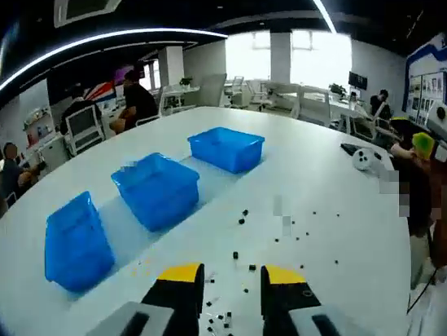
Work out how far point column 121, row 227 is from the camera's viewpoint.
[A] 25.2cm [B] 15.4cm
[A]

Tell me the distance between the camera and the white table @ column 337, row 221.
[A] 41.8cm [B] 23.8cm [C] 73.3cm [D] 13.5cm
[B]

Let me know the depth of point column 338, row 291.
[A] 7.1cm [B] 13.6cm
[B]

